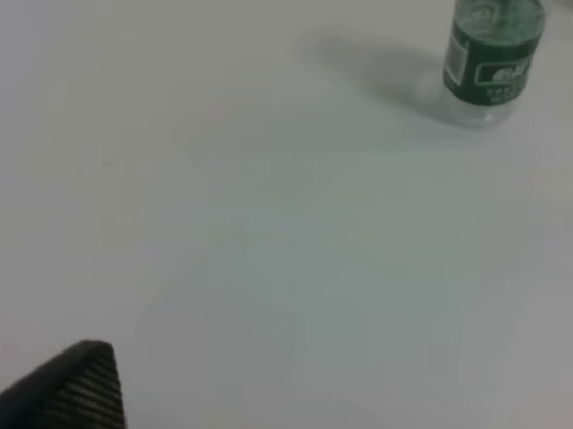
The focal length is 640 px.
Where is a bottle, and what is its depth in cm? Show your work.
Position in the image: (502, 10)
Edges: (450, 41), (531, 55)
Size in the image = √((531 - 450)² + (55 - 41)²) = 82 px
Physical size ≈ 4.6 cm
Distance from the camera = focal length · physical size / size in the image = 640 · 4.6 / 82 = 35.9 cm
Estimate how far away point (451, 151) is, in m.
0.41
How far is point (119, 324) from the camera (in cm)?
32.6
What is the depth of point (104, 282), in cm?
34.1
